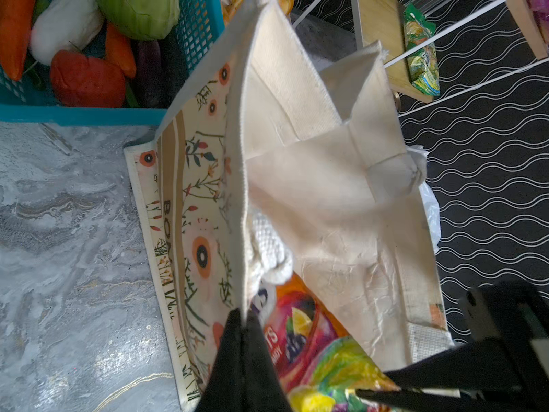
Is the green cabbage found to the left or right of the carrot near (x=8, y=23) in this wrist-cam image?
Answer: right
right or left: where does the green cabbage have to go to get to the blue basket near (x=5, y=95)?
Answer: left
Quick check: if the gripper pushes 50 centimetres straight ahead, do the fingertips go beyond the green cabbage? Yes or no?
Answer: Yes.
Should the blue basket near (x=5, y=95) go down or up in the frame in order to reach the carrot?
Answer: up
